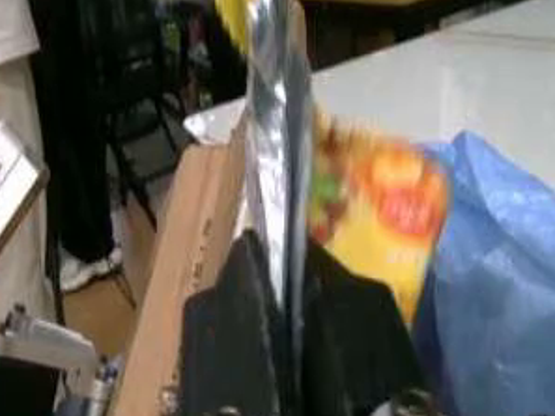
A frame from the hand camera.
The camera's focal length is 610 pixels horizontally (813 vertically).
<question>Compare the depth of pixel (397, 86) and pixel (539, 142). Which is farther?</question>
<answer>Pixel (397, 86)</answer>
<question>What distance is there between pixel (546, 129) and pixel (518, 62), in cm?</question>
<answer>About 19.9 centimetres</answer>
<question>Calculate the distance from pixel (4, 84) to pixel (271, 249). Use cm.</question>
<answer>About 122.5 centimetres</answer>
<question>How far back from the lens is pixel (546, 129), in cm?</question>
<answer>About 56.4 centimetres</answer>
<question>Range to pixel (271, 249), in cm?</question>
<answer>About 11.9 centimetres</answer>
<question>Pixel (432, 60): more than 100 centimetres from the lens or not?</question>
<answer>No</answer>
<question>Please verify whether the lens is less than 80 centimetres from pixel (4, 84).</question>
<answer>No</answer>
